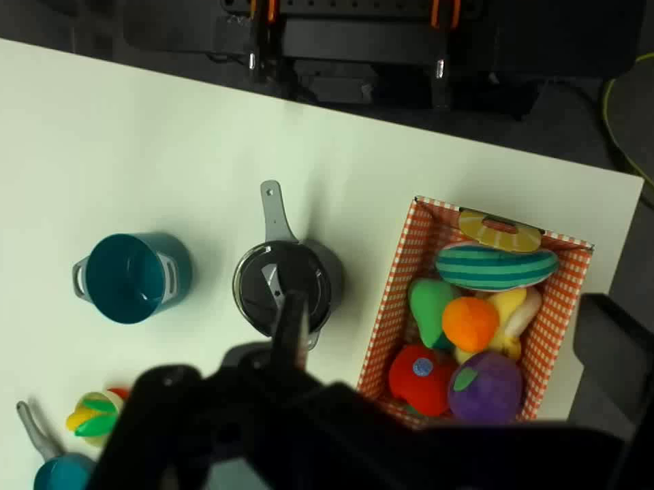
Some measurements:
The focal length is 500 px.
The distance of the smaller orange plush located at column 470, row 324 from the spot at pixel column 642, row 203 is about 101 cm.
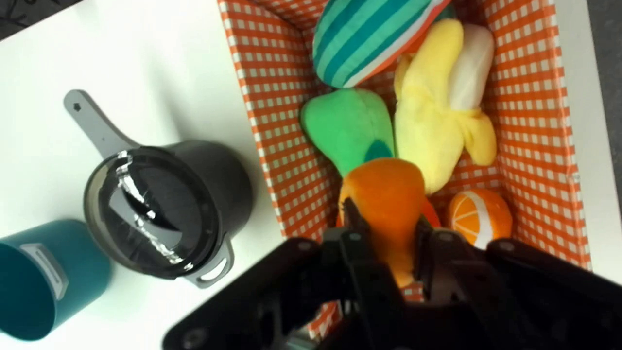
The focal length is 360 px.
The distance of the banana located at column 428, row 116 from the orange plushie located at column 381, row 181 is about 10 cm.
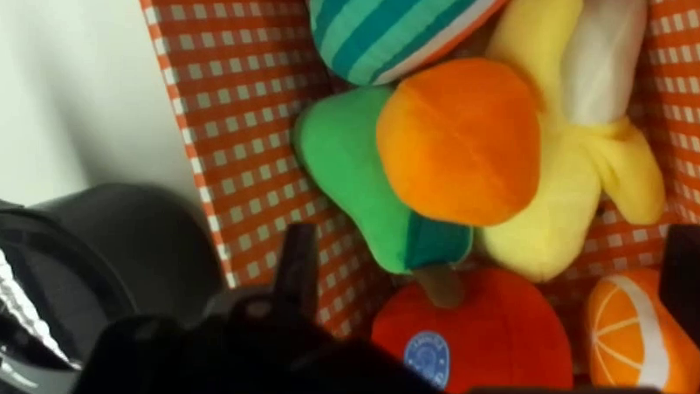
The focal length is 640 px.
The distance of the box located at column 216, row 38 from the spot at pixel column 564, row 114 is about 13 cm.
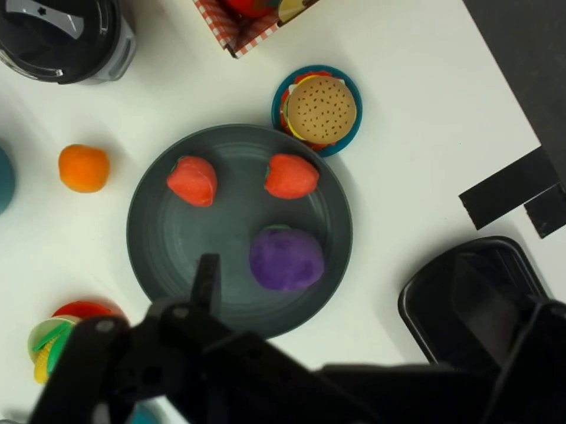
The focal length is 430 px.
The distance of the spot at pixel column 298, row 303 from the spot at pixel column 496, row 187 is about 27 cm.
